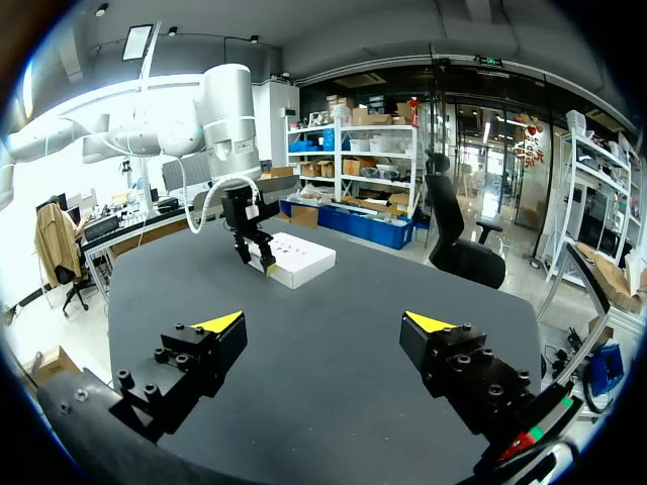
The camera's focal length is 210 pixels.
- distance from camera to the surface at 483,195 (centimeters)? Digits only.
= 368.5
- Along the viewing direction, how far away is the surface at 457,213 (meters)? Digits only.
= 1.357
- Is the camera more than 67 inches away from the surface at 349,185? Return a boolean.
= True
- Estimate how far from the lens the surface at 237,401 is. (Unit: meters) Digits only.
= 0.193
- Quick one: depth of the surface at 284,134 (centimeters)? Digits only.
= 358.4
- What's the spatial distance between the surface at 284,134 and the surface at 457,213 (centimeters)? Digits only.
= 336.2
